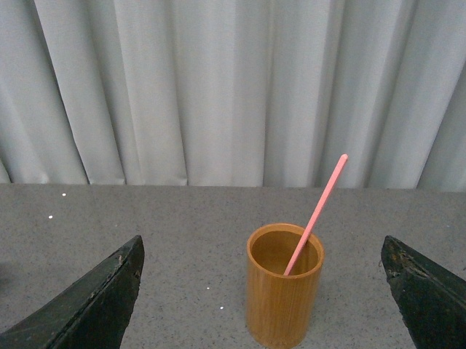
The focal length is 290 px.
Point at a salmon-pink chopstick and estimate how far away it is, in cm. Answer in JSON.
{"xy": [344, 158], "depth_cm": 31.0}
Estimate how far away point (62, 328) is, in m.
0.061
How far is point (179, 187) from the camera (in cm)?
65.3
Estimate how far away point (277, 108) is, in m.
0.612
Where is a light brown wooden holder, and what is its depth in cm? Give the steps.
Location: (279, 299)
Endpoints: (248, 285), (317, 286)
Size in the image = √((317 - 248)² + (286 - 285)²) = 69 px
Physical size ≈ 7.3 cm
Distance from the camera = focal length · physical size / size in the image = 290 · 7.3 / 69 = 30.7 cm
